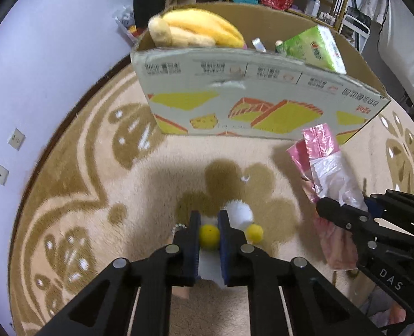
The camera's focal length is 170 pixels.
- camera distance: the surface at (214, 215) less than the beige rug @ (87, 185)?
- yes
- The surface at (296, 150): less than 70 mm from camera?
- no
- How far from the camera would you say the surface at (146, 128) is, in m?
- Depth: 0.205 m.
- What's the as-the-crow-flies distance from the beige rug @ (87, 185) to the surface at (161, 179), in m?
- 0.107 m or so.
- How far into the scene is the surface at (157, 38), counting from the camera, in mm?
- Close to 96 mm.
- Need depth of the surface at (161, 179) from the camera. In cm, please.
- 16.7 cm or so.
